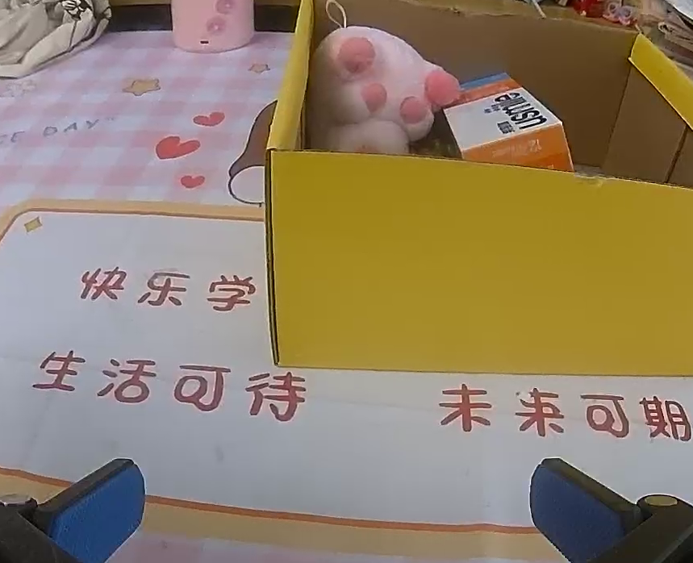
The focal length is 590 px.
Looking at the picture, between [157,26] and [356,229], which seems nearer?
[356,229]

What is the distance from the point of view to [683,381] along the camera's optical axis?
29.8 cm

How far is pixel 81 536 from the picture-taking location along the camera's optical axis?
0.299 feet

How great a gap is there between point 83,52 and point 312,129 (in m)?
0.39

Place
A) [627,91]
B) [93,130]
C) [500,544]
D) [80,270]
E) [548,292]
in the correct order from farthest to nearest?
[93,130]
[627,91]
[80,270]
[548,292]
[500,544]

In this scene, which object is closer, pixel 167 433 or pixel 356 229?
pixel 356 229

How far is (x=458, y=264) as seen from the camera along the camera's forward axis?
0.24 metres

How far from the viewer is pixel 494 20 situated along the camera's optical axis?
1.236ft

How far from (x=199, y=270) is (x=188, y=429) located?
108 millimetres

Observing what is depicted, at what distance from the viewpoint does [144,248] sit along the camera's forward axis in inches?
13.83

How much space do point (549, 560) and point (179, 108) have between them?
0.44 meters

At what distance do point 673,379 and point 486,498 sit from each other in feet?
0.46

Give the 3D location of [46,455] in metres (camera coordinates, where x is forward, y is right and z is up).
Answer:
(0.244, -0.138, -0.078)

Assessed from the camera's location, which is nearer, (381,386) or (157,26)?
(381,386)

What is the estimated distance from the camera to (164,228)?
0.37m

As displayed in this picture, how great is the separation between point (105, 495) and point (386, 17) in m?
0.36

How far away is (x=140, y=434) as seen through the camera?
0.26 metres

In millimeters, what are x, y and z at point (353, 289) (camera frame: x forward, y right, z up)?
(253, 3, -3)

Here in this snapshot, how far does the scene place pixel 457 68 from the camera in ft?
1.31

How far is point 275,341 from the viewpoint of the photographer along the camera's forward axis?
278mm

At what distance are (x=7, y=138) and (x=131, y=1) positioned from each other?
28.1 cm

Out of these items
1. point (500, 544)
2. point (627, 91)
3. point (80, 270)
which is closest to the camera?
point (500, 544)

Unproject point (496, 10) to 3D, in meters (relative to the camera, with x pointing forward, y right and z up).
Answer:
(0.638, 0.174, 0.317)
